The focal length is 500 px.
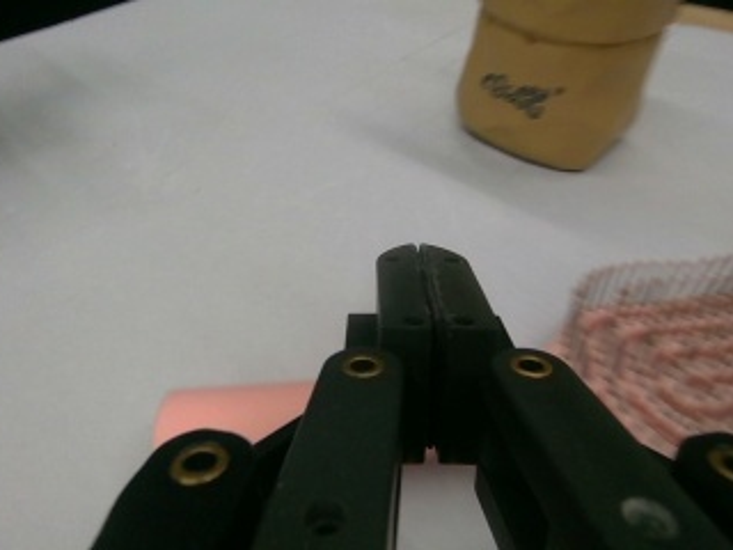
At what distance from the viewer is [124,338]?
178mm

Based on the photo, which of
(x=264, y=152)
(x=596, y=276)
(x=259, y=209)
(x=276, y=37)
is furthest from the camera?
(x=276, y=37)

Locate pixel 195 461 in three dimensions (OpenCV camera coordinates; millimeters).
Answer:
(-20, 22, 59)

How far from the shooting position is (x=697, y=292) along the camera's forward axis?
0.564 ft

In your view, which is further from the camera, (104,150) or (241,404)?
(104,150)

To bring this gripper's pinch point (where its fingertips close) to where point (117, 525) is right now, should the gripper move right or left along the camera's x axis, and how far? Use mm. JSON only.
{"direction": "left", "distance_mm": 36}

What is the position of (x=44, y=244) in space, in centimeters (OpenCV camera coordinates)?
(-13.9, -1.3, 21.7)

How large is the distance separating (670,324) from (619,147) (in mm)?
111

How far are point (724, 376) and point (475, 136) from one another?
15.5cm

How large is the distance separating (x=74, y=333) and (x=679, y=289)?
21.7 centimetres

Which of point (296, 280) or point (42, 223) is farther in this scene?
point (42, 223)

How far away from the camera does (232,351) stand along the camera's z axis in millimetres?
170

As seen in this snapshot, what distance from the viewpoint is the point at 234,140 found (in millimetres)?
263

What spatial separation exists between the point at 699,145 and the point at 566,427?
235 mm

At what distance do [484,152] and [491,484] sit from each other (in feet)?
0.643

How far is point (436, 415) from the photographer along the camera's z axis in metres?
0.080

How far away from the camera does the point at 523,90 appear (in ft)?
0.682

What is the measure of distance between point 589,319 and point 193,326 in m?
0.136

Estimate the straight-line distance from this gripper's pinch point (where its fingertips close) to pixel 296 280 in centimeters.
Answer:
8.7

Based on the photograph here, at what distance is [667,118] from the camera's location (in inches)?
9.91

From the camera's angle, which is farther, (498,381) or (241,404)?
(241,404)

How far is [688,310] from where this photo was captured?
0.166 meters

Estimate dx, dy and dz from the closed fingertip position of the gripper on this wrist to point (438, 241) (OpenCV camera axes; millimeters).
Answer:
(18, -20, 88)

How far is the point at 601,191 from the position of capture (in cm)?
21.5

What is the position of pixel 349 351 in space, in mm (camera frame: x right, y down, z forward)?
(-3, 12, 76)

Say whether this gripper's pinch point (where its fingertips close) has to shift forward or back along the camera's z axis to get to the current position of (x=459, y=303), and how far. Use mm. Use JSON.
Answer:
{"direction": "back", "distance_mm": 28}

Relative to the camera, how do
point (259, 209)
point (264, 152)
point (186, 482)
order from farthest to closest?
point (264, 152), point (259, 209), point (186, 482)
